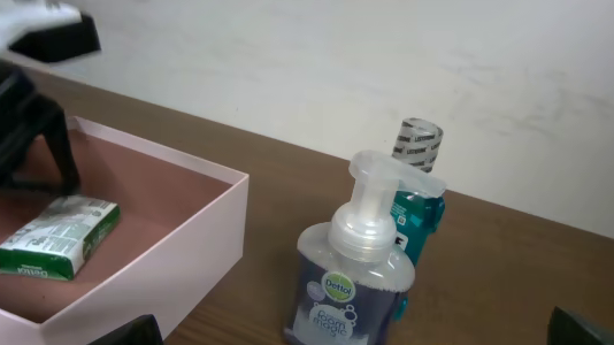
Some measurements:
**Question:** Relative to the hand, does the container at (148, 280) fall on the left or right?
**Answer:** left

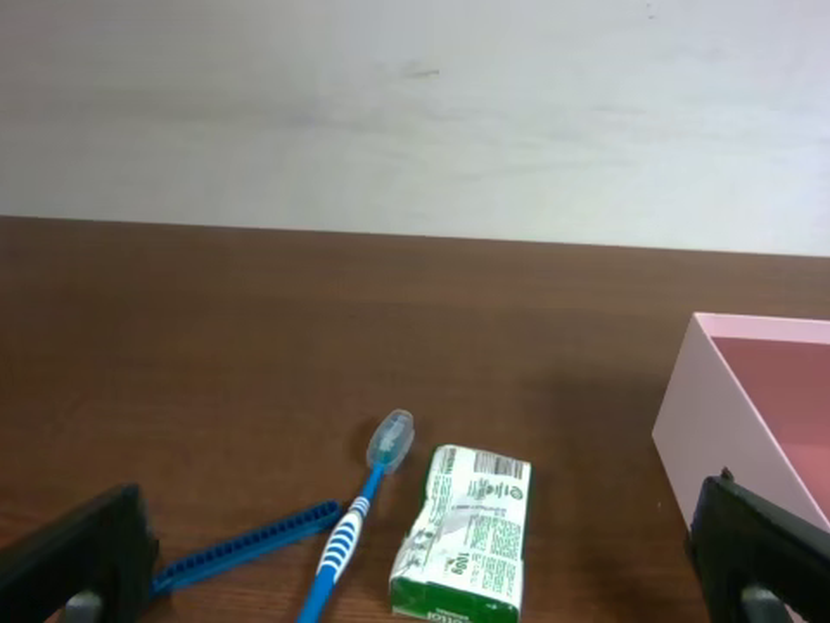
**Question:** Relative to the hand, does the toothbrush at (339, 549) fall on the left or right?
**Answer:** left

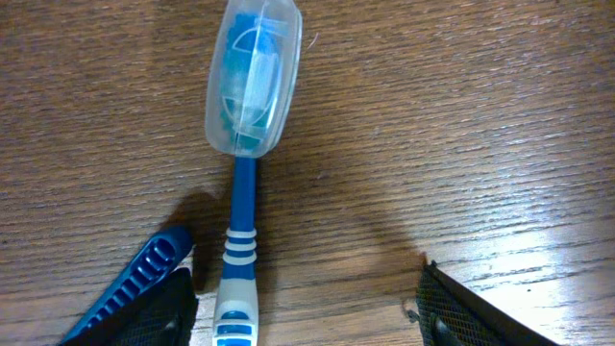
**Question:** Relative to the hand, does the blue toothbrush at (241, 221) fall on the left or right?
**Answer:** left

